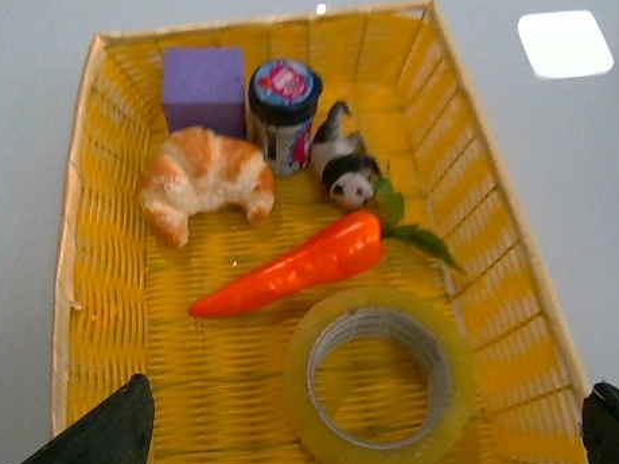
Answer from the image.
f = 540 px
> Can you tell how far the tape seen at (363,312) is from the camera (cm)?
Looks like 31.8 centimetres.
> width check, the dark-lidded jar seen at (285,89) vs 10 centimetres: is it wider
No.
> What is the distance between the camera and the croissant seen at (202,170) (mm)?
I'd say 369 millimetres.
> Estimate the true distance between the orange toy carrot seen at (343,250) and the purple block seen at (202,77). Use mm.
Best guess: 164 millimetres.
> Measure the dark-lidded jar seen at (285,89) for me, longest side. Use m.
Maybe 0.073 metres.
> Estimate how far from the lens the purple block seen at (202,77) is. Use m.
Close to 0.383 metres.
